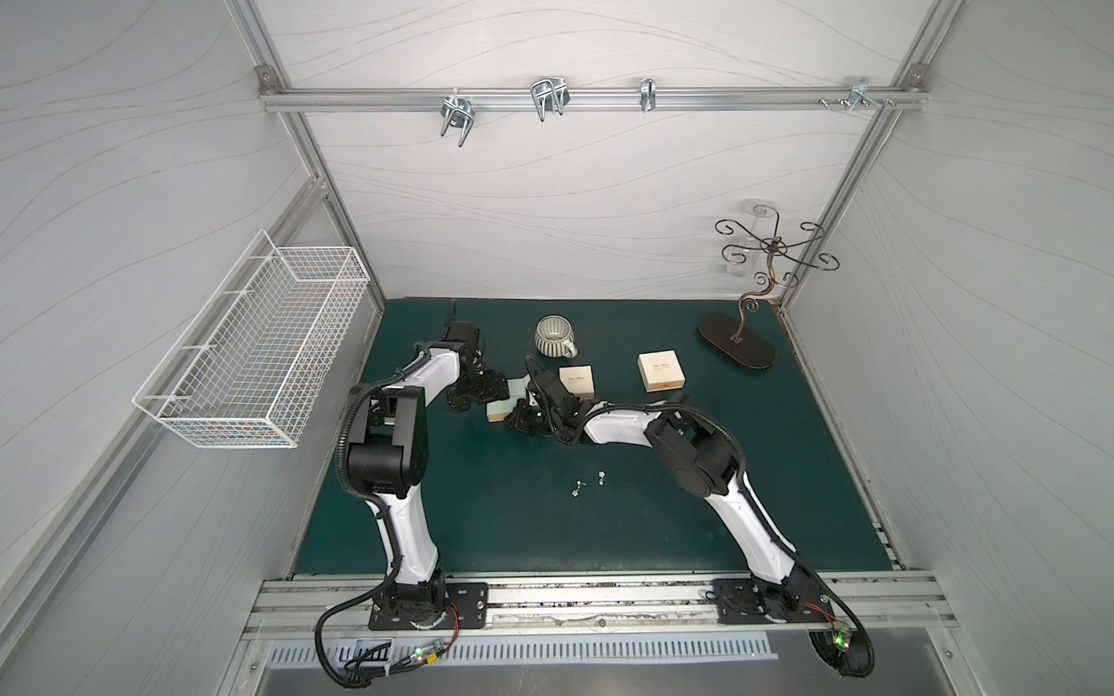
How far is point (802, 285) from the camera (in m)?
1.206
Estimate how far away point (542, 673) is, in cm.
69.1
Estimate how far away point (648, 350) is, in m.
1.010
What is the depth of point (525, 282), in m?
1.240
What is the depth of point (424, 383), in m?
0.596
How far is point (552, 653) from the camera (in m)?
0.707
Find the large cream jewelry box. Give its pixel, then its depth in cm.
(660, 371), 104.8 cm
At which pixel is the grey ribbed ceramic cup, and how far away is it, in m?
(558, 340), 1.055 m
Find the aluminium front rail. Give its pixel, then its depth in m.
(524, 605), 0.760 m
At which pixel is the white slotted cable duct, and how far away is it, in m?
(614, 649), 0.714 m
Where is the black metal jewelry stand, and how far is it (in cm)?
(725, 333), 113.6 cm
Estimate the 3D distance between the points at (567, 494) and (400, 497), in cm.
41.7
